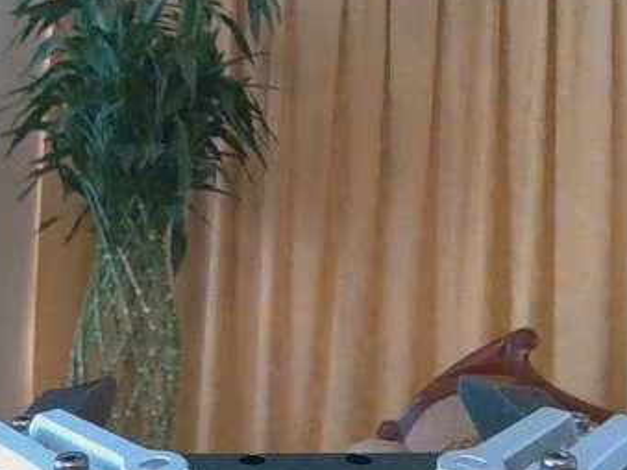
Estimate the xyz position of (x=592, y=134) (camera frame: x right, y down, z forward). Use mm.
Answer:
(853, -311, 2302)

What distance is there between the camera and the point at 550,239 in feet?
7.656

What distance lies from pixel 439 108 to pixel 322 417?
1.111 meters

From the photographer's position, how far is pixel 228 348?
2554 millimetres

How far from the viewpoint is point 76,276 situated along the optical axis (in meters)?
2.710

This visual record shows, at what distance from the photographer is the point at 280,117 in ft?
8.399

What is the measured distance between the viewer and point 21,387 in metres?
2.696

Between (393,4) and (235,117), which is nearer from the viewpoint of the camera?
(235,117)

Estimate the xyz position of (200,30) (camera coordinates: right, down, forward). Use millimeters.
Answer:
(-319, -576, 2019)

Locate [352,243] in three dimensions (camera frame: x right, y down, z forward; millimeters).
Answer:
(127, 27, 2490)

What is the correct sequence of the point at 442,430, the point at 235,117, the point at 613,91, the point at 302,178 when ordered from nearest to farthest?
the point at 442,430
the point at 235,117
the point at 613,91
the point at 302,178

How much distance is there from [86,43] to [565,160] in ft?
4.845

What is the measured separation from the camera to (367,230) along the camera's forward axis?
8.137 feet

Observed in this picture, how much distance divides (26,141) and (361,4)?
131.6 centimetres

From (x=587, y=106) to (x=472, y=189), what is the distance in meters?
0.425

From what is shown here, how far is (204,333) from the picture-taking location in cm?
255.8

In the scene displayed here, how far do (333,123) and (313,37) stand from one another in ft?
1.036

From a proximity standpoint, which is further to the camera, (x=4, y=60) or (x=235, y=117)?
(x=4, y=60)

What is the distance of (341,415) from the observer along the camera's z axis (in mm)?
2490

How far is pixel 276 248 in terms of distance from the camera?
2545 millimetres

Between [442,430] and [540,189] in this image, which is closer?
[442,430]

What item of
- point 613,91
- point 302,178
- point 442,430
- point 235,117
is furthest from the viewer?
point 302,178

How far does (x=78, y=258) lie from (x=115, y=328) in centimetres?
90.1
